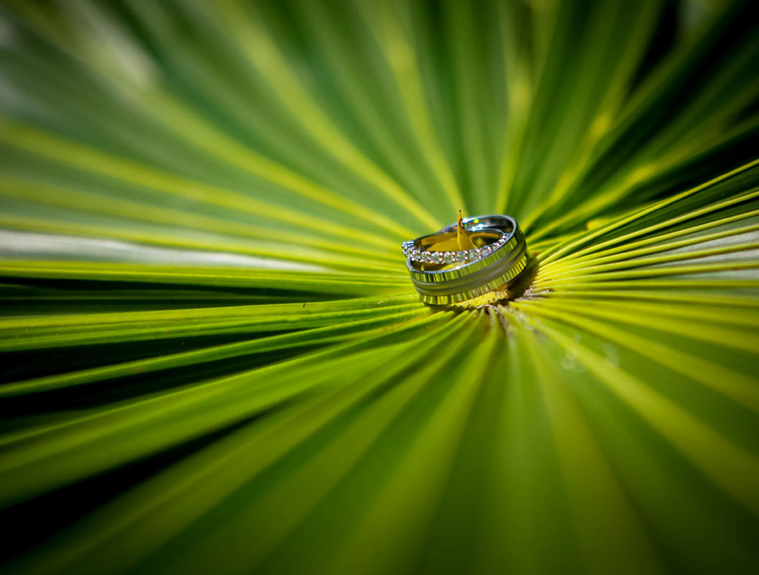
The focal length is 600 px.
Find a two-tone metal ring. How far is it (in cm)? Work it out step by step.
Position in the image: (467, 264)
Edges: (410, 276), (525, 243)
Size in the image = sqrt((525 - 410)^2 + (276 - 243)^2) = 120 px
Actual size: about 2.1 cm
Depth = focal length * actual size / size in the image = 600 * 2.1 / 120 = 10.5 cm
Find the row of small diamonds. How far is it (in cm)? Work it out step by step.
Position in the image: (449, 255)
Edges: (404, 255), (505, 243)
Size in the image = sqrt((505 - 404)^2 + (255 - 243)^2) = 102 px
Actual size: about 1.9 cm
Depth = focal length * actual size / size in the image = 600 * 1.9 / 102 = 11.2 cm
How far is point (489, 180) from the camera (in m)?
0.131
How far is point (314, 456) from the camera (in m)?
0.073
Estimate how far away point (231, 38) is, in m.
0.158
